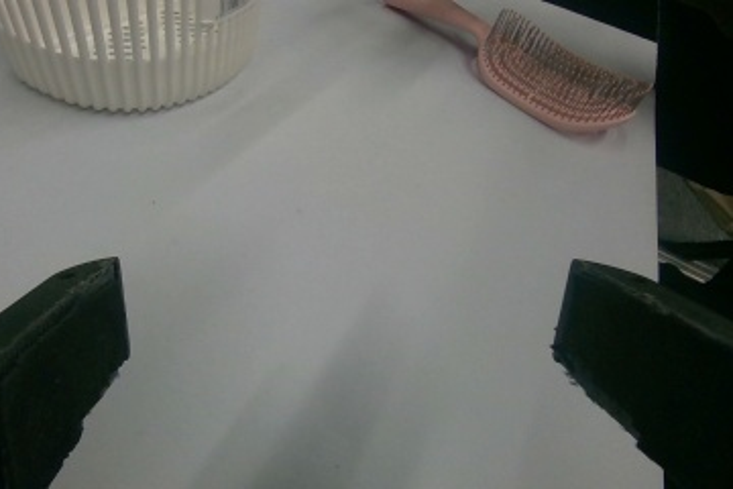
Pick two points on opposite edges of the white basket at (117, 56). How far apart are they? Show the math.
Real size ≈ 12.6 cm
Edge pixels: (7, 56), (249, 56)
Apparent size = 249 - 7 = 242 px
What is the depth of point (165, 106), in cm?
23.8
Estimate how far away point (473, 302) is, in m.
0.20
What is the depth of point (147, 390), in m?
0.15
